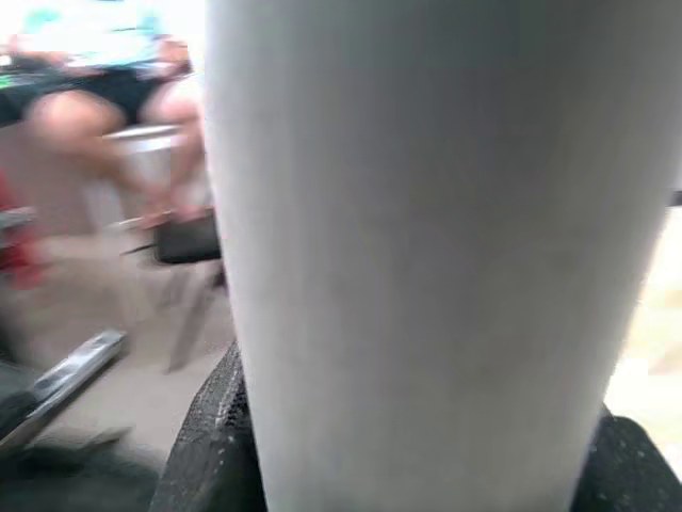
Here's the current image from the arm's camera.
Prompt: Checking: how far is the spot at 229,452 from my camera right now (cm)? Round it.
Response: roughly 6 centimetres

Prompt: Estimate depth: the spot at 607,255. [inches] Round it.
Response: roughly 2 inches

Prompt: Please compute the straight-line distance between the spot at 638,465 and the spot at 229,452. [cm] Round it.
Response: roughly 6 centimetres

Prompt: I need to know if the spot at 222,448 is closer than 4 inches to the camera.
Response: yes

